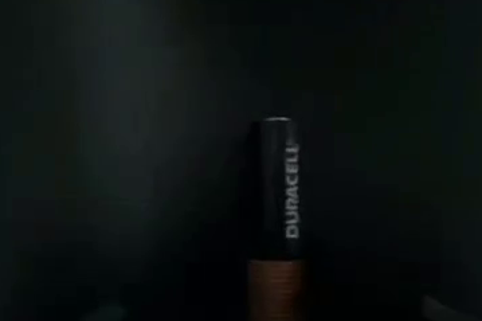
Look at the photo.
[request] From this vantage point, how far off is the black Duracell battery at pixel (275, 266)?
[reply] 93 mm
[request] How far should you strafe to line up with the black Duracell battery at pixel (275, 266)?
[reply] Right by 4 mm
